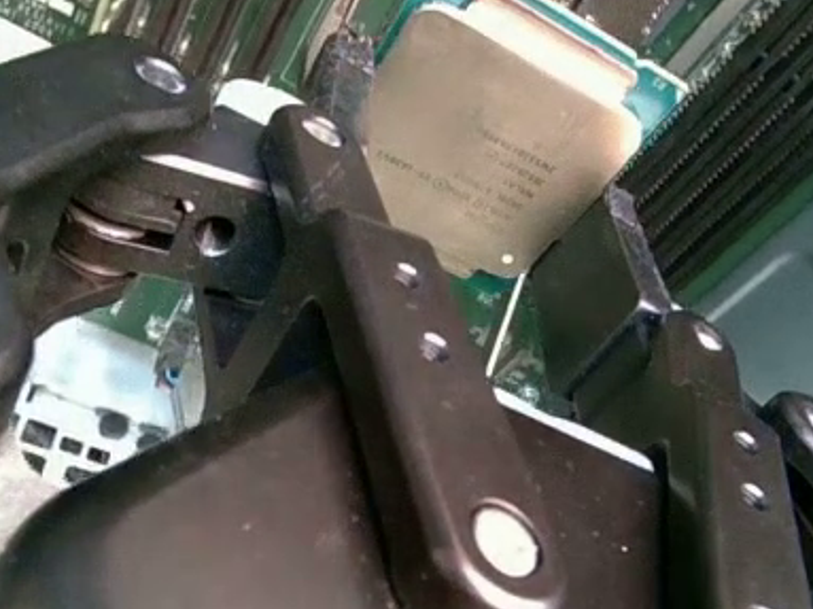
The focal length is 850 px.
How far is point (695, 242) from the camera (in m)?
0.222
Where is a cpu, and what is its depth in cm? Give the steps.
Pixel: (521, 124)
Edges: (380, 61), (596, 193)
Size in the image = √((596 - 380)² + (193 - 61)²) = 253 px
Actual size ≈ 4.0 cm
Depth = focal length · actual size / size in the image = 850 · 4.0 / 253 = 13.4 cm
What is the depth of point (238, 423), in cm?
6.8
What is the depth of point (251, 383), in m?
0.092
